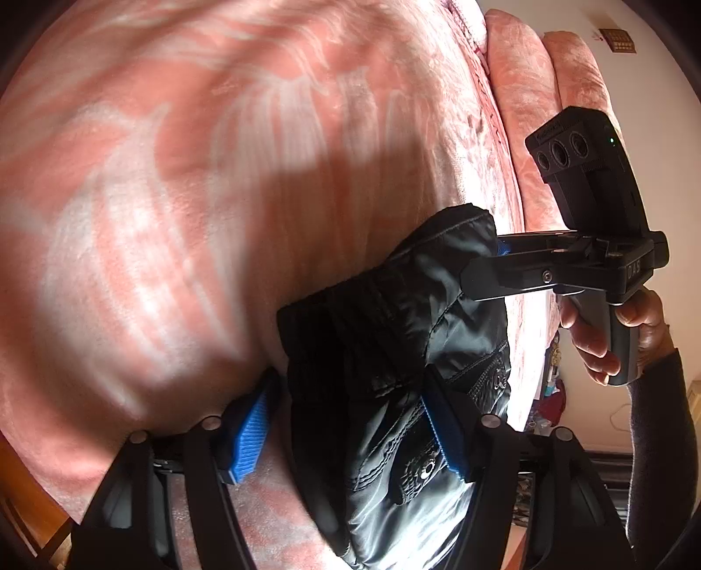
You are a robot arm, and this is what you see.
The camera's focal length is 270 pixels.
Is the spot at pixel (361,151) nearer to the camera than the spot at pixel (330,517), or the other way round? the spot at pixel (330,517)
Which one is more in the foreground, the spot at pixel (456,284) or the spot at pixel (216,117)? the spot at pixel (216,117)
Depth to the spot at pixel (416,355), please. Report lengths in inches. 3.4 inches
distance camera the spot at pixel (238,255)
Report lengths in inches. 3.4 inches
